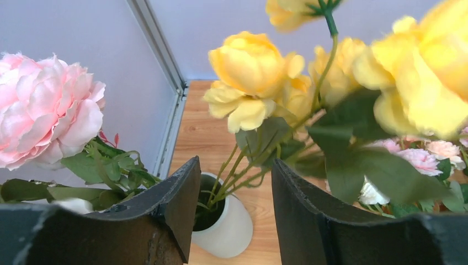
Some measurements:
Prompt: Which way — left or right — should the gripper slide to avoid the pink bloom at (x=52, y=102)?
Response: Right

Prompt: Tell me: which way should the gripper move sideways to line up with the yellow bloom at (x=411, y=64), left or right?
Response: Right

